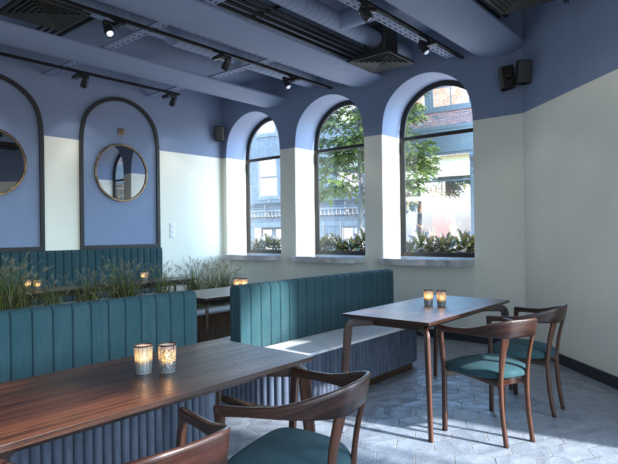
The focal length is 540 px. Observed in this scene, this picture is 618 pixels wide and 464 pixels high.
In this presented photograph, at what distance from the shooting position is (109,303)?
3.22 m

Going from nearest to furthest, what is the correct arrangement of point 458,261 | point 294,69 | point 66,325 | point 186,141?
point 66,325 → point 458,261 → point 294,69 → point 186,141

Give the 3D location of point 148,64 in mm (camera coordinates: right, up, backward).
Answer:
(-1975, 2057, -6598)

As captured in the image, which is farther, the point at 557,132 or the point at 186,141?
the point at 186,141

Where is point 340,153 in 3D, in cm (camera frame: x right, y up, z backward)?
(50, 122, -839)

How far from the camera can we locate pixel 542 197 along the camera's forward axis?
224 inches

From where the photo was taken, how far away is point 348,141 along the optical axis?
829cm

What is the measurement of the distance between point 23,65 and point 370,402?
6075mm

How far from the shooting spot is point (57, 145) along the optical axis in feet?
23.8

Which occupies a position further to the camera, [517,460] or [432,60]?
[432,60]

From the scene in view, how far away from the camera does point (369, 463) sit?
3.11 m

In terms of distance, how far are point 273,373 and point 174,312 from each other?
4.21ft

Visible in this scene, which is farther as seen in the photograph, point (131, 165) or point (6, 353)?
point (131, 165)

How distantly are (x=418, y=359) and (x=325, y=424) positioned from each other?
2.16m

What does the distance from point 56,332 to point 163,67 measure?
15.1ft

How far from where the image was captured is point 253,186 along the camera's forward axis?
9.65 m

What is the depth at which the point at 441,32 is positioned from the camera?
18.3ft

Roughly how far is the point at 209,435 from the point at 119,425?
1602 mm

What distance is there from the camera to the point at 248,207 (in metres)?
9.70

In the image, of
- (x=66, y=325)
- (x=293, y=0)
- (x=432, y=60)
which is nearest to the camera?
(x=66, y=325)

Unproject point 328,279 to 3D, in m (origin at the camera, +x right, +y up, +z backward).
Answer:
(0.17, -0.43, -4.84)

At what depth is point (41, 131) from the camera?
7053 millimetres

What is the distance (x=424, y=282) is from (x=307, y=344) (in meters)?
3.02
